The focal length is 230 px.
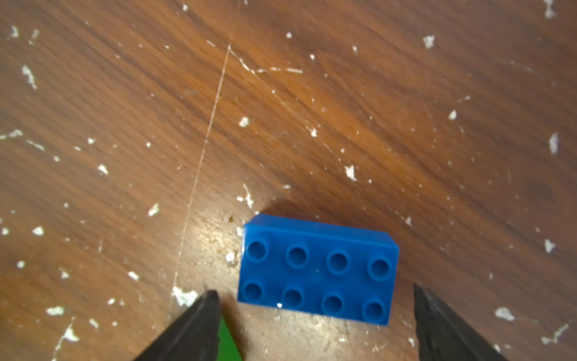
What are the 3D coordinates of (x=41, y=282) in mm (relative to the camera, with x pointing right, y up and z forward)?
(-128, -49, 135)

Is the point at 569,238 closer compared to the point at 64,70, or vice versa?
the point at 569,238

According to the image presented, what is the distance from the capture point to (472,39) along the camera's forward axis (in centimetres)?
9.5

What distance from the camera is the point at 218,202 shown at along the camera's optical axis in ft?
0.385

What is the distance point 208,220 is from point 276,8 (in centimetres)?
9.9

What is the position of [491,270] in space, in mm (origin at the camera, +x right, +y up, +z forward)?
(96, -39, 101)

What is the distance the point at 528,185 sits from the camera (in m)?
0.096

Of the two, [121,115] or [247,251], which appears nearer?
[247,251]

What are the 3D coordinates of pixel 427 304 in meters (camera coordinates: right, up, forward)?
(0.051, -0.042, 0.081)

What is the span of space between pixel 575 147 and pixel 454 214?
0.060 metres

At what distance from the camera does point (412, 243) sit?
0.347ft

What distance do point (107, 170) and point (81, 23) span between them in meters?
0.067

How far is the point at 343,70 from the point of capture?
0.104 meters

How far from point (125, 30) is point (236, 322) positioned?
14.4 cm

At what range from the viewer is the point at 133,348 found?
13.1 centimetres

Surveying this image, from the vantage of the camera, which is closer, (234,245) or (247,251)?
(247,251)

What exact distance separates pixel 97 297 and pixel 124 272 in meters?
0.020

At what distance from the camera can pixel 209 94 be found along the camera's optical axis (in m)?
0.114

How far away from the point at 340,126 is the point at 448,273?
8.2 cm

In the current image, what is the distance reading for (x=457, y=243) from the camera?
0.337 ft

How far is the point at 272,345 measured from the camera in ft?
0.393
